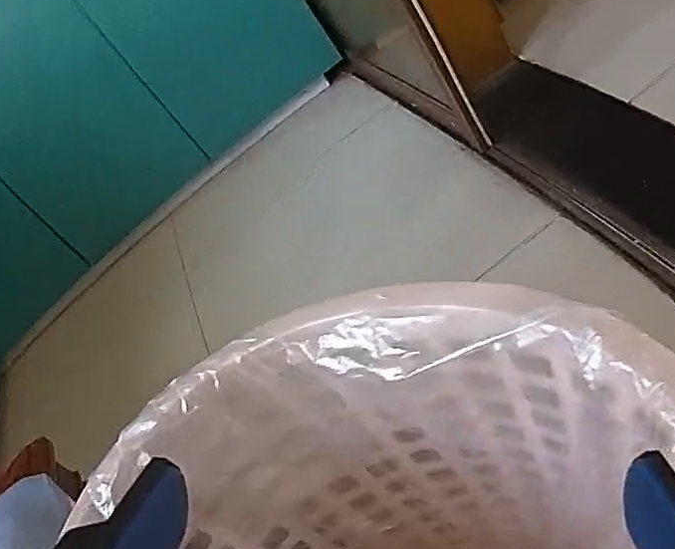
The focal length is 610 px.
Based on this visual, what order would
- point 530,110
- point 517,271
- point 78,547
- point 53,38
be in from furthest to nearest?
point 53,38 → point 530,110 → point 517,271 → point 78,547

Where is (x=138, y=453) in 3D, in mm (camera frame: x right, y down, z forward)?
(-85, 74, 242)

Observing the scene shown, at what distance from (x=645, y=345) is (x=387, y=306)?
0.311ft

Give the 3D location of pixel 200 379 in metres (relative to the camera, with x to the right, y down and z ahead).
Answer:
(-0.057, 0.042, 0.245)

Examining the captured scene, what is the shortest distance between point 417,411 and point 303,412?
1.91 inches

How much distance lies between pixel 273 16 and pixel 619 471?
1.417 metres

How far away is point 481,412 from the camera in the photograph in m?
0.234

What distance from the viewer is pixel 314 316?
0.775ft

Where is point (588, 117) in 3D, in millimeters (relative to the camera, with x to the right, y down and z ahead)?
(416, -269, 944)

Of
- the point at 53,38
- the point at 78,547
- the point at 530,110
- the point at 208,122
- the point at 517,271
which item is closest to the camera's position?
the point at 78,547

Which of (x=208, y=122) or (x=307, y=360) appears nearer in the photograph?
(x=307, y=360)

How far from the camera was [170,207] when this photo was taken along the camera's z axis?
1.563 metres

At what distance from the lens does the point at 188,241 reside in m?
1.422

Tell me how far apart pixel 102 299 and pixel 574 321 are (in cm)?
149.2

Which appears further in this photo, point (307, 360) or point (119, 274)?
point (119, 274)

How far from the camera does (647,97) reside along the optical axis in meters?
0.919

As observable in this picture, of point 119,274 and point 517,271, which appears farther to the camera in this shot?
point 119,274

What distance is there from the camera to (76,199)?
4.755 ft

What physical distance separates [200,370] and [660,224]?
692 millimetres

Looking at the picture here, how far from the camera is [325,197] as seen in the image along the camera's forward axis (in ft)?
4.025

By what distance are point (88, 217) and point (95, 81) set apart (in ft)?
1.156

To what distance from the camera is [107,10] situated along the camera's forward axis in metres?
1.245

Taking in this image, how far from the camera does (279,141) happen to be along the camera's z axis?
1.495 metres
